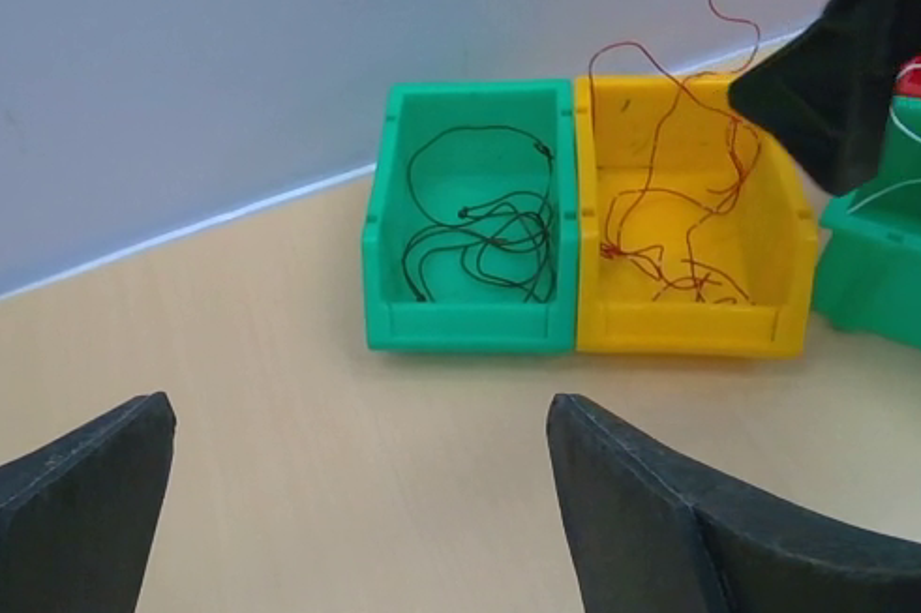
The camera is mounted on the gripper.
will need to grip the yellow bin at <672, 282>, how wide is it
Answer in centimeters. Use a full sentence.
A grasp on the yellow bin at <672, 282> requires a jaw opening of about 12.0 centimeters.
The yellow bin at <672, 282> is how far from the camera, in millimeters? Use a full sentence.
Measured from the camera, the yellow bin at <672, 282> is 454 millimeters away.
